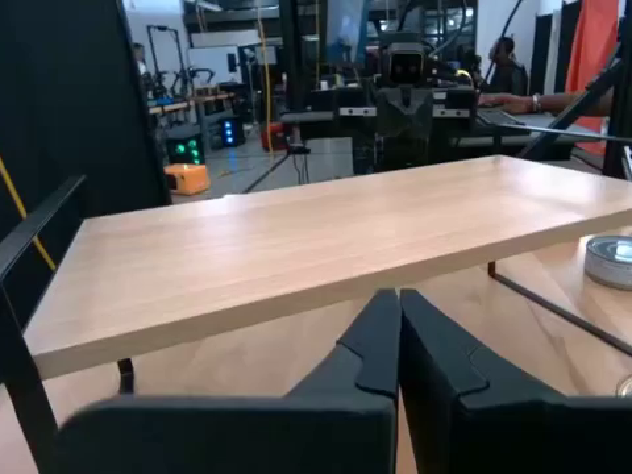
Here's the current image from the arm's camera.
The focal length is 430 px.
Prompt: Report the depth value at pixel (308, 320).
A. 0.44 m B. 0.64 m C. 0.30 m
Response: A

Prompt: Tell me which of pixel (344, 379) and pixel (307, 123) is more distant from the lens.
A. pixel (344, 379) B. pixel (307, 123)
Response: B

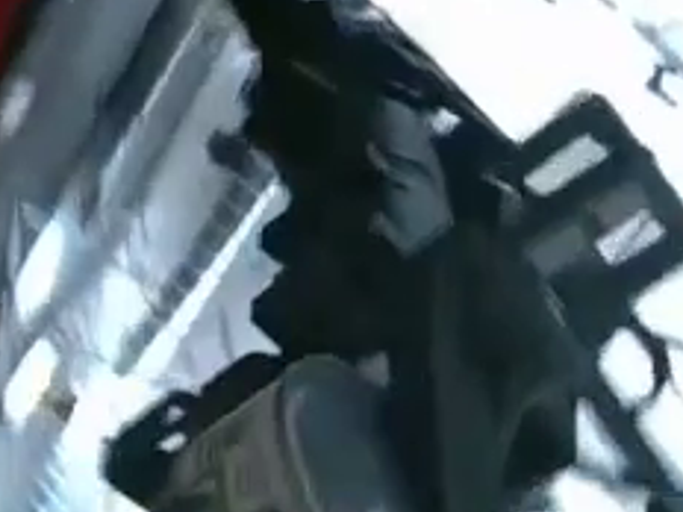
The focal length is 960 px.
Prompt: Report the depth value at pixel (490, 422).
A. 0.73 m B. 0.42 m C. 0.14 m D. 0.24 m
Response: D

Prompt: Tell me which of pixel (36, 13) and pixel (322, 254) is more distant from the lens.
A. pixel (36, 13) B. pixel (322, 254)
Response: A

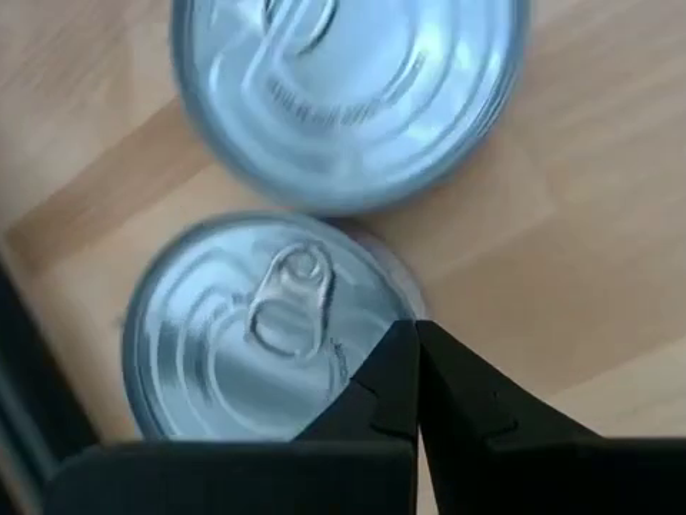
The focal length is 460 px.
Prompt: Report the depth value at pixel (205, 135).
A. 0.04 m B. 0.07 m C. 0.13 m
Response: C

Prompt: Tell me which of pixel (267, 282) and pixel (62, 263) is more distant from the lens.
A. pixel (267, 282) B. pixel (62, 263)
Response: B

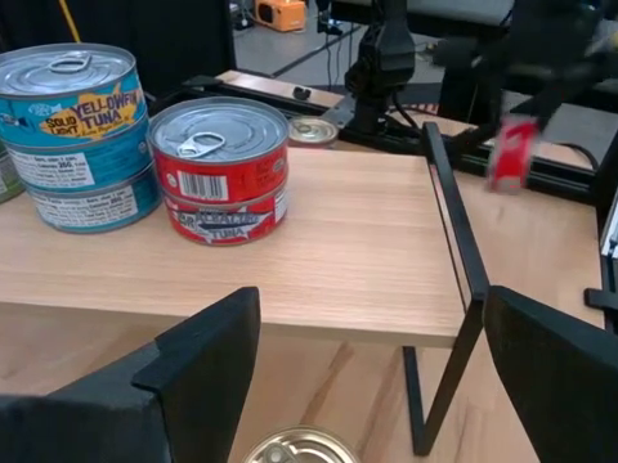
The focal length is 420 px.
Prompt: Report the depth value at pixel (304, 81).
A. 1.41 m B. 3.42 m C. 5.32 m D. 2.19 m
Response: B

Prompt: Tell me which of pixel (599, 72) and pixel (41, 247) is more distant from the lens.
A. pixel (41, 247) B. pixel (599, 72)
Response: B

